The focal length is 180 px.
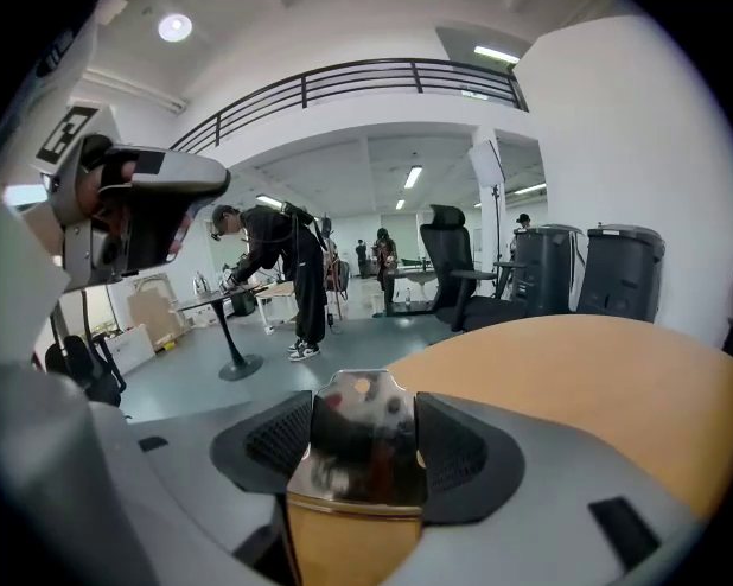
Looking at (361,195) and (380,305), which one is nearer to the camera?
(380,305)

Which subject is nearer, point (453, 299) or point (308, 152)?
point (453, 299)

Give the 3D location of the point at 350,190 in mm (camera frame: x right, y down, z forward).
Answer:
(-410, -2652, 4286)

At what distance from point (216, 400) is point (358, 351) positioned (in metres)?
1.366

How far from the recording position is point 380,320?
2.422m

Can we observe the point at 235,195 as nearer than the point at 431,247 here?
No

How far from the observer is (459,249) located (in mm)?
1316

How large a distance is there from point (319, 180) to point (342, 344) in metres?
3.529

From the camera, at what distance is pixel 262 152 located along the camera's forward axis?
1.858m

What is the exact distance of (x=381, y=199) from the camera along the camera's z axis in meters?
5.161

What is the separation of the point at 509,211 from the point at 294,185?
669.5 centimetres

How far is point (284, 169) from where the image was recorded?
8.970 feet

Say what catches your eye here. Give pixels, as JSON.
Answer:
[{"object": "shiny metal clip", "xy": [359, 450]}, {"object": "table", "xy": [581, 383]}]

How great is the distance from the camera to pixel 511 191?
4.205m

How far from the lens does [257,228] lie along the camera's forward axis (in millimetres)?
1205

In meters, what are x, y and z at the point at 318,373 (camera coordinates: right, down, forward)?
(-0.418, 0.691, 1.433)

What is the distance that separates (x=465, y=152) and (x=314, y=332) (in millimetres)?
3978

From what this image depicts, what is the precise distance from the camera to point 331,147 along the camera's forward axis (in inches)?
93.58
